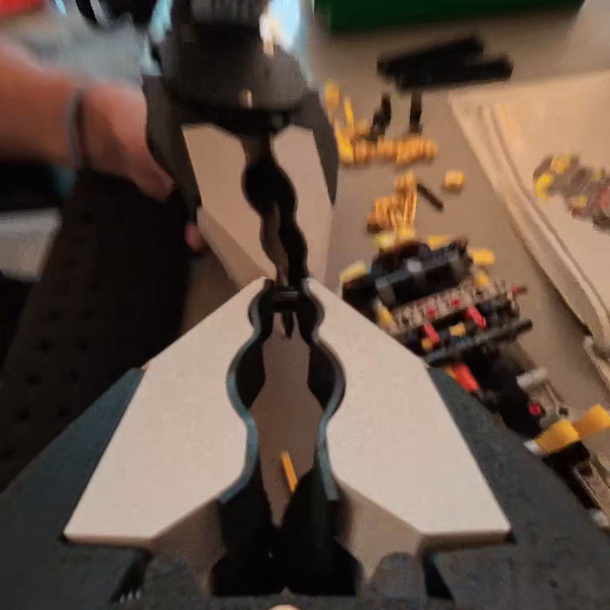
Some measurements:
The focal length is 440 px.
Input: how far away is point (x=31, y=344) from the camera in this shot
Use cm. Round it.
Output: It's 26 cm away.
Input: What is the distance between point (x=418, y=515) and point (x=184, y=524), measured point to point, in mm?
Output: About 35 mm.
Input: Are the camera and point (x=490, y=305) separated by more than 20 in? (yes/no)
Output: No
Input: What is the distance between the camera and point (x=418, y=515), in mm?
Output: I'd say 65 mm.
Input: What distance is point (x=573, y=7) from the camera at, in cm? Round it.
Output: The depth is 49 cm.
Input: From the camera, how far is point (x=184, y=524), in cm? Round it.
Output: About 6 cm.
